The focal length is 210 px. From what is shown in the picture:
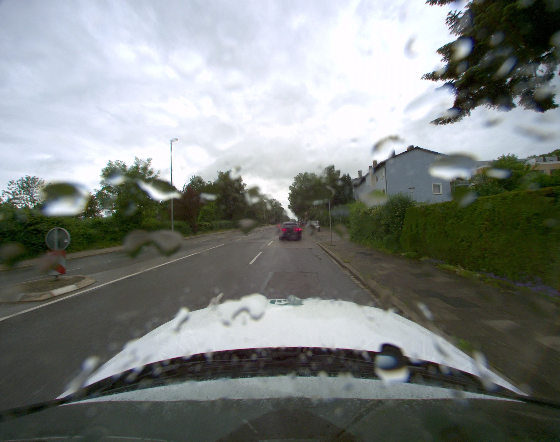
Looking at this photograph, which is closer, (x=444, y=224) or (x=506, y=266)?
(x=506, y=266)

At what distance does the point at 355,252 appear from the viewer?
8688mm

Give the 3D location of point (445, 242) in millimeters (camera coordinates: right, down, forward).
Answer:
(4347, 600, 5645)

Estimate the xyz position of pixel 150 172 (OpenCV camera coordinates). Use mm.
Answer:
(-11679, -4074, 18336)

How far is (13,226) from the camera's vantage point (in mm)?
10148

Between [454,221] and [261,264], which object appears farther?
[261,264]

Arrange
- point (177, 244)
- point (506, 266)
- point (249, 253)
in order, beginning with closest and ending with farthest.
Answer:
point (506, 266)
point (249, 253)
point (177, 244)

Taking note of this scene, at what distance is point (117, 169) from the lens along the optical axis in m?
16.5

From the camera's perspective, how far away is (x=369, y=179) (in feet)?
115

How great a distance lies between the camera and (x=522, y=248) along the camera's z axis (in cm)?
379

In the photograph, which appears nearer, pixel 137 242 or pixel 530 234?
pixel 530 234

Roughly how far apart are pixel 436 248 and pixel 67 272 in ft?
33.0

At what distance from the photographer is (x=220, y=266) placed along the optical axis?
279 inches

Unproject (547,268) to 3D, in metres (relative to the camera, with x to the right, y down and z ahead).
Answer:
(4.37, 0.79, 3.48)

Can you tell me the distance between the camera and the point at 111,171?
56.0 ft

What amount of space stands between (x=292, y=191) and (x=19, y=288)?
3090 centimetres

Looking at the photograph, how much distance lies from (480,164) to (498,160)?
1728 inches

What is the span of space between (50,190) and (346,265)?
57.8m

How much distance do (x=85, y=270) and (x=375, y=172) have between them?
35.4 metres

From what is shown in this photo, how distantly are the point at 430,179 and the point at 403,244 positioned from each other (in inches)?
1042

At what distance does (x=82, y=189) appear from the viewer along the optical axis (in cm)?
4495

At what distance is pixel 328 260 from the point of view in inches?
310

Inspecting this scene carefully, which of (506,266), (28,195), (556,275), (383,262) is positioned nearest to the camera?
(556,275)
